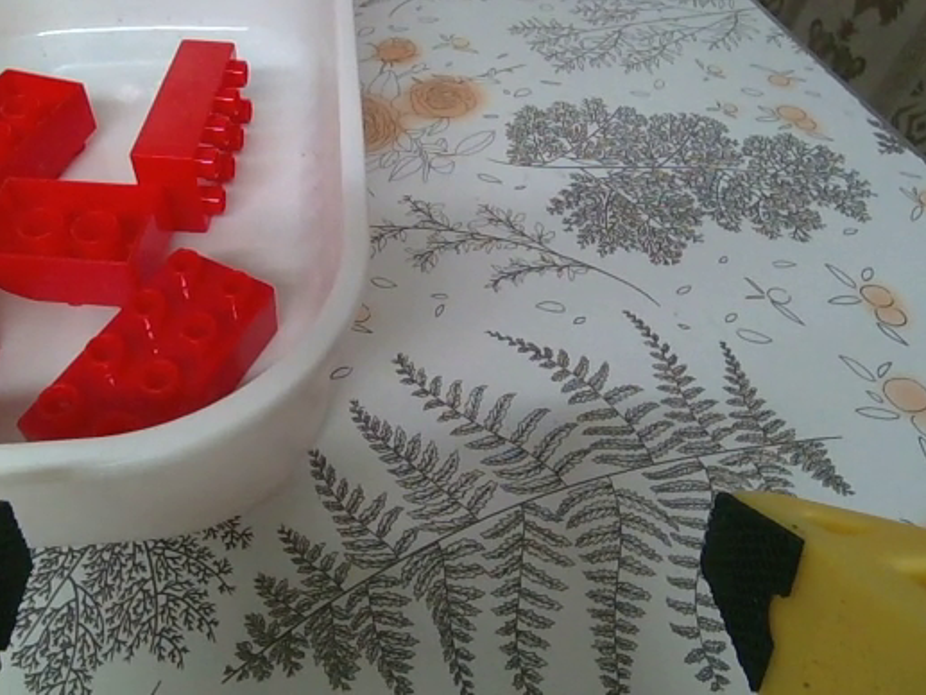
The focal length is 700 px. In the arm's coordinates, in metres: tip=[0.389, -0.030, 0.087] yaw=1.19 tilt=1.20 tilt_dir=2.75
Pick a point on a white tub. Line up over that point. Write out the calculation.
White tub: pixel (341, 104)
Spot straight below the gripper: (364, 673)
Error right in the picture ≈ -0.005 m
Error up in the picture ≈ 0.106 m
Picture right, in the arm's axes = (cos(yaw), sin(yaw)) = (cos(1.19), sin(1.19)) = (0.372, 0.928)
Picture up, in the arm's axes = (-sin(yaw), cos(yaw)) = (-0.928, 0.372)
Move = error right * picture right + error up * picture up = -0.005 * (0.372, 0.928) + 0.106 * (-0.928, 0.372) = (-0.100, 0.035) m
New position = tip + move = (0.389, -0.030) + (-0.100, 0.035) = (0.289, 0.005) m
Distance to move = sqrt((-0.100)^2 + 0.035^2) = 0.106 m
Lined up before moving (within 0.02 m)? 0.106 >= 0.02, so no
